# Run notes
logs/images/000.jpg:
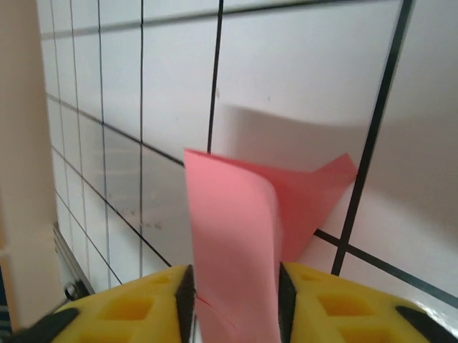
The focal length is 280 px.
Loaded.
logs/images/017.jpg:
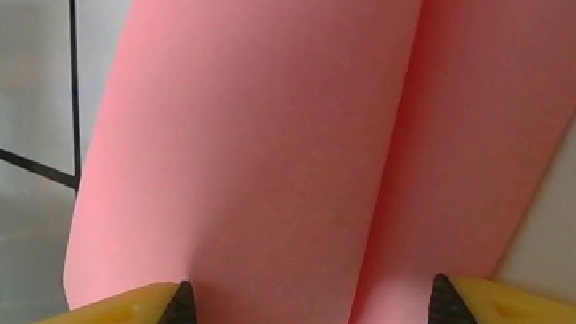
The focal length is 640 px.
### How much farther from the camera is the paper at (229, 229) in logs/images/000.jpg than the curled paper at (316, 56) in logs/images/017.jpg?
36 millimeters

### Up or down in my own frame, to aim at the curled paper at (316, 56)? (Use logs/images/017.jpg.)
up

